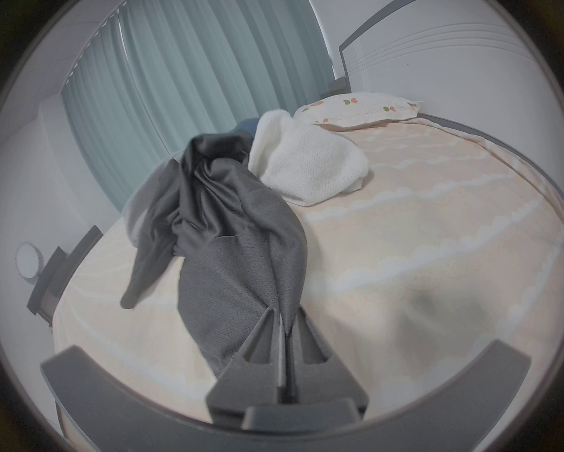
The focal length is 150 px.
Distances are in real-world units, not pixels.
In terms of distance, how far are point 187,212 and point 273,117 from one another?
0.476 feet

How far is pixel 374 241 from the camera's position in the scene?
11.0cm

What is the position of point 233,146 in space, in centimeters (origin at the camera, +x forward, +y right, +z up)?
(18.9, -6.5, 10.9)

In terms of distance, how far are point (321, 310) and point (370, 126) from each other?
52.1cm

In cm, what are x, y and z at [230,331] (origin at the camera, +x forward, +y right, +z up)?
(7.7, -3.1, -6.3)

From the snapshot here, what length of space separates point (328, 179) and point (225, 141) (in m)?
0.145

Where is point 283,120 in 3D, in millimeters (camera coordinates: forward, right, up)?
(148, 3, 116)

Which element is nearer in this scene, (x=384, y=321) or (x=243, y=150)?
(x=384, y=321)

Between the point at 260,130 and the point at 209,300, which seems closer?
the point at 209,300

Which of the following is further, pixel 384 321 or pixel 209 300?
pixel 209 300

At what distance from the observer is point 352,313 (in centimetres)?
7.9

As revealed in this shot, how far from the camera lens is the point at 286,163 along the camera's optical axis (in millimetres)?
161

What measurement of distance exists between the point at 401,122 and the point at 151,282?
70.0 centimetres

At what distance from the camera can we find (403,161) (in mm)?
184

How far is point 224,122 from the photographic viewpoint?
1.137m

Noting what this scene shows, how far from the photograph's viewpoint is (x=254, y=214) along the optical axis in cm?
12.0

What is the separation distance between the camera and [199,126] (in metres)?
1.133

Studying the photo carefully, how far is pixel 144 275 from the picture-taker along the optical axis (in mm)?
150

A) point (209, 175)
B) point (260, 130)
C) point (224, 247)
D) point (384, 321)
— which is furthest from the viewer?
point (209, 175)

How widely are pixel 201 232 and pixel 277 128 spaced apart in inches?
5.55

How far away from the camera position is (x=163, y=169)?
226 millimetres

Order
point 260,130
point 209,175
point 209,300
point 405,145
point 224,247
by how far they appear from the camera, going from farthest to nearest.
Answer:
point 405,145 > point 209,175 > point 260,130 > point 224,247 > point 209,300

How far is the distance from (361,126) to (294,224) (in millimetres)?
462
